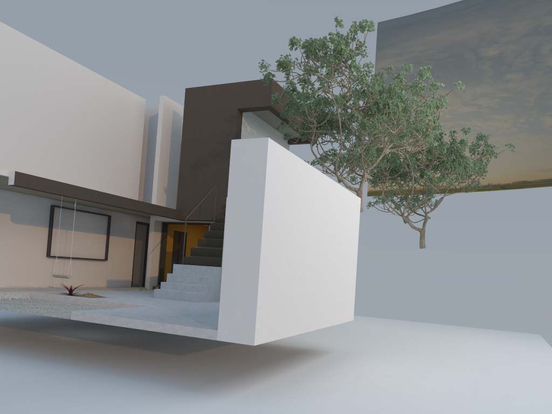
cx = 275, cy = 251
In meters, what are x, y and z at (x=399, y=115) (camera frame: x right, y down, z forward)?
(2.69, -2.97, 10.38)

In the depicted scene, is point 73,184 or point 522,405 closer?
point 522,405

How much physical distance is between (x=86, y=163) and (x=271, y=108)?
516 centimetres

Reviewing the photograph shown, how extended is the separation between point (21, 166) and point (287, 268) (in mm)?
8066

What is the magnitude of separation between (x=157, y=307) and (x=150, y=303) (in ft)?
2.61

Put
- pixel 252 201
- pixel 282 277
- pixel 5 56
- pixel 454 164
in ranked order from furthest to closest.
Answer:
pixel 454 164, pixel 5 56, pixel 282 277, pixel 252 201

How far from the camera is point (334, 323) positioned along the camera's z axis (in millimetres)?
8039

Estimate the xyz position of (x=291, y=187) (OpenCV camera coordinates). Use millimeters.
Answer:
(196, -826, 6082)

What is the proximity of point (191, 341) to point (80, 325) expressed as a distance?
2.92 meters

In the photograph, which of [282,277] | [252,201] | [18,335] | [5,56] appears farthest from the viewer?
[5,56]

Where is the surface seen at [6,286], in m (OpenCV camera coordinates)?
(-6.10, 0.78, 10.78)

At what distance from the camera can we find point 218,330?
18.1 feet

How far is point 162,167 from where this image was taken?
564 inches

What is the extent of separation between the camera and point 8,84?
10.6 m

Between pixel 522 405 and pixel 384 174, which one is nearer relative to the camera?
pixel 522 405

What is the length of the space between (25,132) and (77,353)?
6296mm

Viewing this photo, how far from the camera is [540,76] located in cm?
1922

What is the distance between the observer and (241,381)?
6278 mm

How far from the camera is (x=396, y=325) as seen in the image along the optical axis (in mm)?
15288

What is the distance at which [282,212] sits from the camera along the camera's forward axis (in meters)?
5.87

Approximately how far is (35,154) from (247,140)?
26.1 ft

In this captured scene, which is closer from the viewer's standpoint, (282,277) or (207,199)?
(282,277)

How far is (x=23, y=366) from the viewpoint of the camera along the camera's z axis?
20.7 ft
